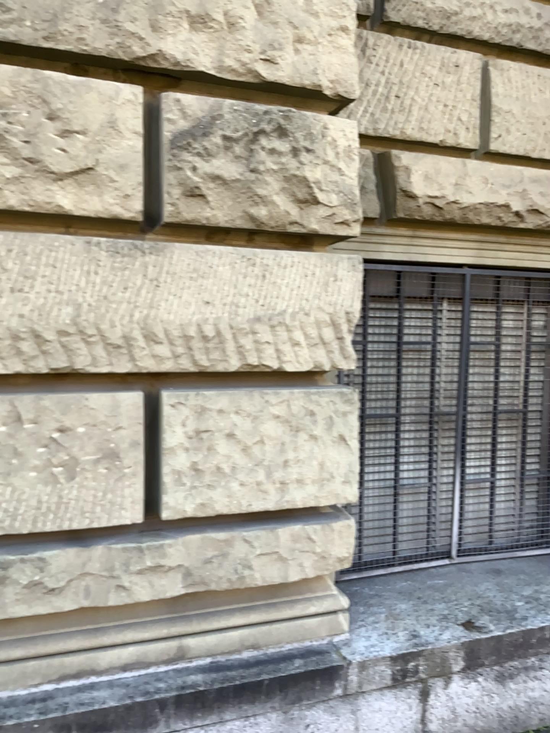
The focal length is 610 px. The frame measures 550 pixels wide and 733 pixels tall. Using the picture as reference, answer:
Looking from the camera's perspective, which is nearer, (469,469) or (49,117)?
(49,117)

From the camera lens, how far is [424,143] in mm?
2811

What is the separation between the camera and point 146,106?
204cm

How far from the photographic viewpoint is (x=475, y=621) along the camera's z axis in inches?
101

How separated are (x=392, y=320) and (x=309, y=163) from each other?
1150 mm

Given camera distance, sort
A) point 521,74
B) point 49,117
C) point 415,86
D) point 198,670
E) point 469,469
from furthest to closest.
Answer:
1. point 469,469
2. point 521,74
3. point 415,86
4. point 198,670
5. point 49,117

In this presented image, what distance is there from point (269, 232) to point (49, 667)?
1665 mm

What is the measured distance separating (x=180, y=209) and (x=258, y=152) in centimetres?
34

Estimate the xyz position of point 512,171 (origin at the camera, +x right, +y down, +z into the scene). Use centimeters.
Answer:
(114, -89, 293)

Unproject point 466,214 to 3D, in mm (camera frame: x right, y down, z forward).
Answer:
(903, -672, 2867)

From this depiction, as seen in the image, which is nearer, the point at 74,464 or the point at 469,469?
the point at 74,464

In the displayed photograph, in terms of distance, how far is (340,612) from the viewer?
7.97 ft

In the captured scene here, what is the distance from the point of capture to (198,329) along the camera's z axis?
2.10m

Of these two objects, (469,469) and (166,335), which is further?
(469,469)

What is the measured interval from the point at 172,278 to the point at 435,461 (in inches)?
73.3

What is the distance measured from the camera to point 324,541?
7.53 ft

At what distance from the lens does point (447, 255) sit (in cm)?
291

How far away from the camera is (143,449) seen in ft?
6.82

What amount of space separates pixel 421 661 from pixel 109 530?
131 centimetres

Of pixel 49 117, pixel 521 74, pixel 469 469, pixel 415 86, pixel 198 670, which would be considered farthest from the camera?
pixel 469 469

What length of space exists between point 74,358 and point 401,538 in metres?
2.01

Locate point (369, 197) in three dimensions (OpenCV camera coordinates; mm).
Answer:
(429, -722, 2750)

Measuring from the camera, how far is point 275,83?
2201 mm
